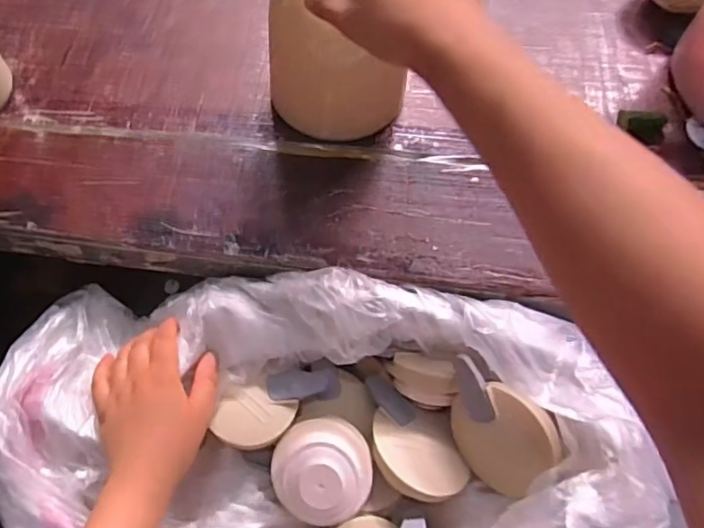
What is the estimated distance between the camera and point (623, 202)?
0.829 feet

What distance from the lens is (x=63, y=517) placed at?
1.402ft

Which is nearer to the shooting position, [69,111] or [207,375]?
[207,375]

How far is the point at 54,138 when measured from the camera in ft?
1.760

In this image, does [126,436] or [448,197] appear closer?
[126,436]

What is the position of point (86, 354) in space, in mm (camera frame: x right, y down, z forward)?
(-256, 86, 504)

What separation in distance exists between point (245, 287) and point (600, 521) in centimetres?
30.8

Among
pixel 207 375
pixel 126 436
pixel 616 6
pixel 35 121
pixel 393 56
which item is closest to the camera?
pixel 393 56

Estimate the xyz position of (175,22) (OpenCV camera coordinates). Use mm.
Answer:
(-215, -294, 607)

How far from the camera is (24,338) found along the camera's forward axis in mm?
480

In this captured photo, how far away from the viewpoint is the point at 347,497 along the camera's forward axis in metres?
0.478

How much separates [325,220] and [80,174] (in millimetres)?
256

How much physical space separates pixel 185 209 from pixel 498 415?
322mm

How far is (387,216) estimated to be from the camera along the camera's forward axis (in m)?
0.529

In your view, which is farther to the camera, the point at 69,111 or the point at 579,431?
the point at 69,111

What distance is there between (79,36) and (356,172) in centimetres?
38.3

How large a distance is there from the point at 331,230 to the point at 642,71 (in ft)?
1.249

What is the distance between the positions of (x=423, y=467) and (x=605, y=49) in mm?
473

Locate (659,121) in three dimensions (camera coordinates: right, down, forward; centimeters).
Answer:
(28.5, -14.1, 56.9)

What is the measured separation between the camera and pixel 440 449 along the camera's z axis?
52.1 cm

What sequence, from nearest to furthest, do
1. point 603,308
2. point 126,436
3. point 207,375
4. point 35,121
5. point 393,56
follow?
point 603,308 < point 393,56 < point 126,436 < point 207,375 < point 35,121

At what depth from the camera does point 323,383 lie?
0.514 m

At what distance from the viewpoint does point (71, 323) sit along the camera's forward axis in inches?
20.10
